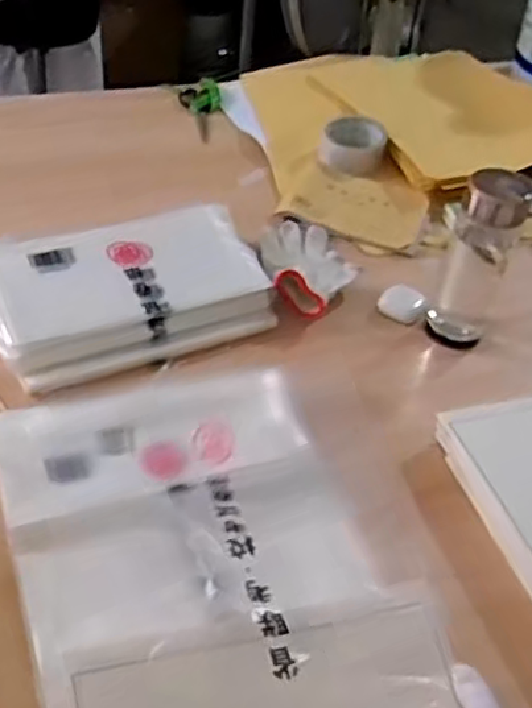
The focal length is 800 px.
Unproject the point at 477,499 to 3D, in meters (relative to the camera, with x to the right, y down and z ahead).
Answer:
(0.191, 0.134, 0.746)

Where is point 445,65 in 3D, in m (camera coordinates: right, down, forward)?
(0.275, -0.447, 1.305)

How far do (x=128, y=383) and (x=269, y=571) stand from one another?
30.3cm

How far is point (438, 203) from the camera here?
1.10 metres

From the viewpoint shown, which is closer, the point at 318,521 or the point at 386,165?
the point at 318,521

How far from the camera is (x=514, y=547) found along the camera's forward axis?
698mm

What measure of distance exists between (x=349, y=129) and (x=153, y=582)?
818 mm

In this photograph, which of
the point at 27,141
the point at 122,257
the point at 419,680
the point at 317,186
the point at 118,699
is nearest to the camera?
the point at 118,699

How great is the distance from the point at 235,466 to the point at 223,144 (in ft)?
2.12

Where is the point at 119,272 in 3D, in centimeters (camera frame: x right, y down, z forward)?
(-16.4, -9.0, 88.7)

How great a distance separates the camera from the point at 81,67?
8.016 ft

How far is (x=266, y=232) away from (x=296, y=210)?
0.06 m

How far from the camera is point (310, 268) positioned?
955 mm

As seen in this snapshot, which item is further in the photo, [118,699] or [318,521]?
[318,521]

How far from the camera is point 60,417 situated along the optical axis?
0.75 meters

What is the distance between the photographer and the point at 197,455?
72.0 cm

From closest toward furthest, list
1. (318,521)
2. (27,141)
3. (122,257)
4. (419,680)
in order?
1. (419,680)
2. (318,521)
3. (122,257)
4. (27,141)

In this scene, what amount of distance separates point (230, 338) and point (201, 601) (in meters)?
0.38

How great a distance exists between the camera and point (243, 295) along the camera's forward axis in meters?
0.88

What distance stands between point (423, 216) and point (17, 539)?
2.237ft

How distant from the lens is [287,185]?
3.704ft

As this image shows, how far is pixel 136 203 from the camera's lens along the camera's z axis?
1.15 m

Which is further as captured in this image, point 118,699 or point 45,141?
point 45,141
